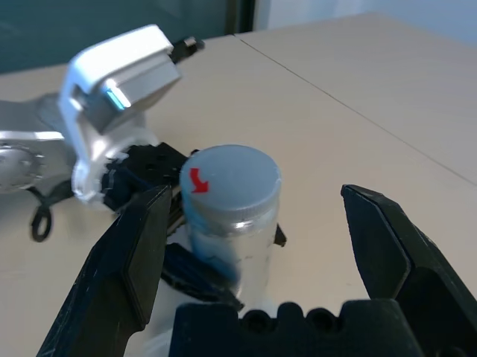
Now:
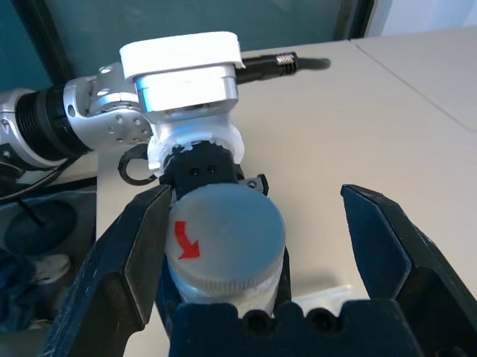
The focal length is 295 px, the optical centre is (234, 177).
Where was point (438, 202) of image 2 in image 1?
[341, 174]
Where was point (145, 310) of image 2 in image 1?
on the gripper
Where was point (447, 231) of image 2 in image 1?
hidden
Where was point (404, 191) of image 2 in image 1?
[311, 169]
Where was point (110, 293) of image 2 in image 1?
on the gripper
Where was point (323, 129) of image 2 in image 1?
[225, 120]
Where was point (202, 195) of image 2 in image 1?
moved
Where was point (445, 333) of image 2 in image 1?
on the gripper
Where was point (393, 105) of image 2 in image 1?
[288, 89]
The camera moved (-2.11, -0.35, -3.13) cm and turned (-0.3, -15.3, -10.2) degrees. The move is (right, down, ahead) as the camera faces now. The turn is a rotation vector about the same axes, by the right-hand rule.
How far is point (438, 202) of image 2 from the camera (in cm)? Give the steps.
Same point in image 1: (341, 174)
Lens distortion: small
Corrected for the turn = (341, 174) rotated by (0.3, 15.3, 10.2) degrees = (441, 201)
Disparity in x = 441 − 438 = 3 px, too small to triangulate
Depth by eye ≈ 39.5 cm
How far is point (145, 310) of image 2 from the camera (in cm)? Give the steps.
Same point in image 1: it moves with the camera, so can't triangulate
Depth by eye ≈ 8.7 cm
